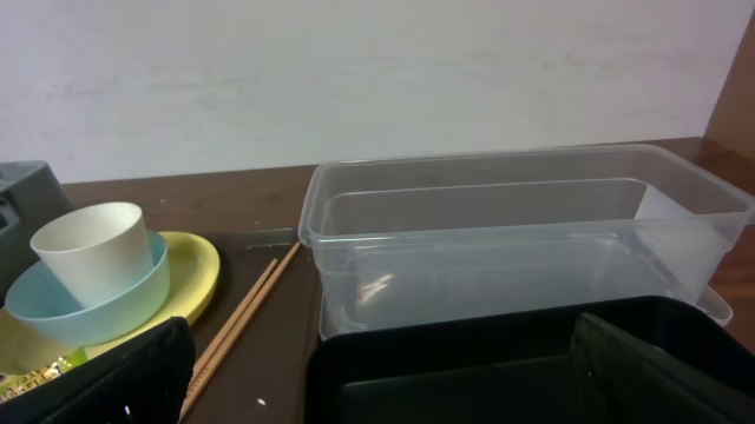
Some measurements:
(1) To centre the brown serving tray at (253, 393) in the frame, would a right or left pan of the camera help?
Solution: Left.
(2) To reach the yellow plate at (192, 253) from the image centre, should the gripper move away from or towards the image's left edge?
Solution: Towards.
